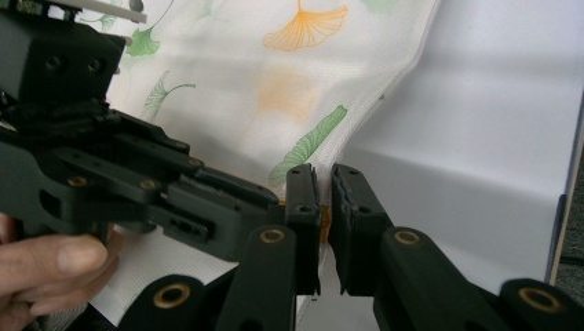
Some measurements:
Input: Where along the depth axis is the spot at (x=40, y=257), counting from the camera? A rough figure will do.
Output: around 5 inches
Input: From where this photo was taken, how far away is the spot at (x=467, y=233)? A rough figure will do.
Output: around 5 inches
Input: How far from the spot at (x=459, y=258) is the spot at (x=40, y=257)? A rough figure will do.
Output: around 7 inches
